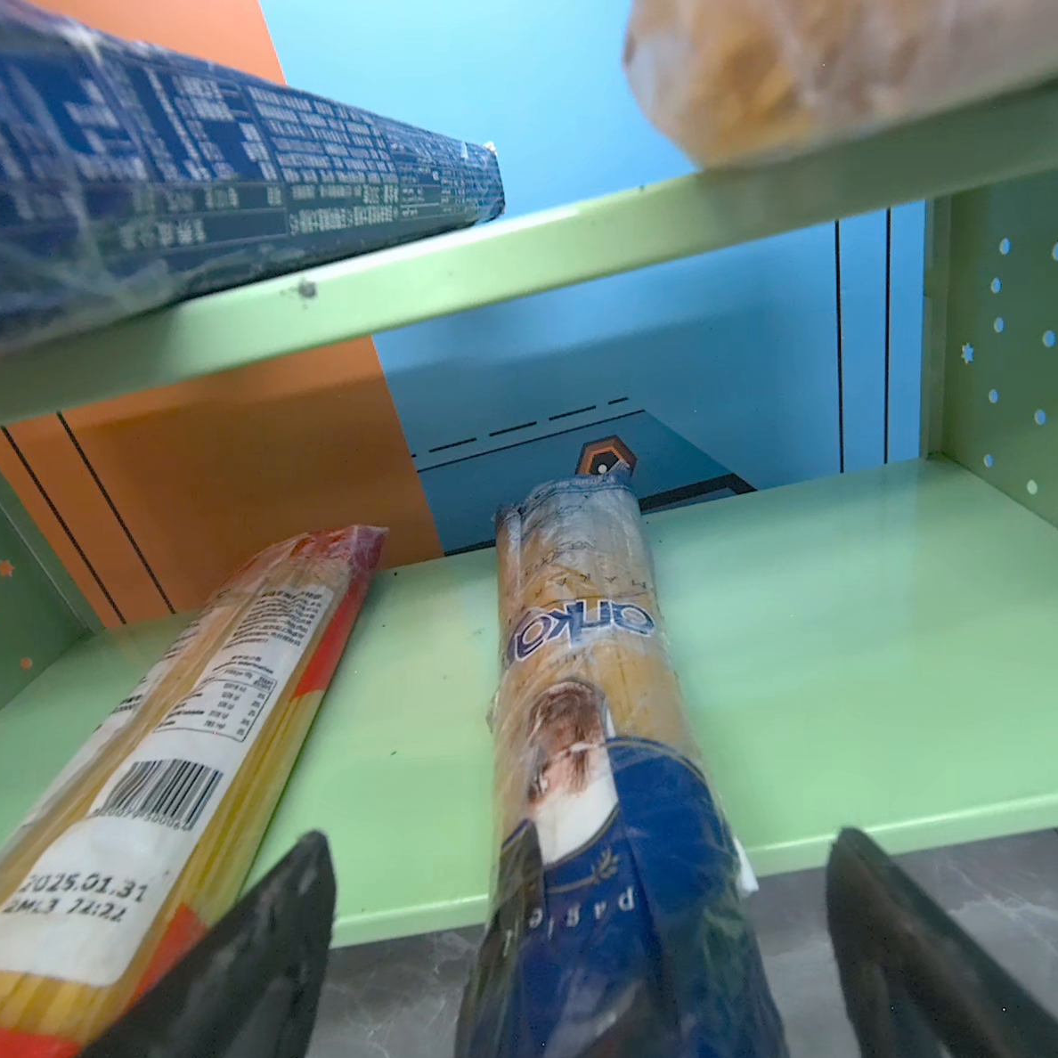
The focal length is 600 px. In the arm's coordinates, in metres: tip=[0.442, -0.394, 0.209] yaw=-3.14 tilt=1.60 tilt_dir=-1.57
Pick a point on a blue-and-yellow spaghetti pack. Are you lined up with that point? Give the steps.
Blue-and-yellow spaghetti pack: pixel (581, 648)
Where the gripper would land if lowered vertically: (596, 955)
Error right in the image ~ -0.003 m
Error up in the image ~ 0.092 m
Image right, in the arm's axes = (cos(yaw), sin(yaw)) = (cos(-3.14), sin(-3.14)) = (-1.000, -0.002)
Image up, in the arm's axes = (-sin(yaw), cos(yaw)) = (0.002, -1.000)
Move = error right * image right + error up * image up = -0.003 * (-1.000, -0.002) + 0.092 * (0.002, -1.000) = (0.003, -0.092) m
New position = tip + move = (0.442, -0.394) + (0.003, -0.092) = (0.445, -0.486) m
Length of the move = sqrt(0.003**2 + (-0.092)**2) = 0.092 m
Lined up (within 0.02 m)? 0.092 >= 0.02, so no
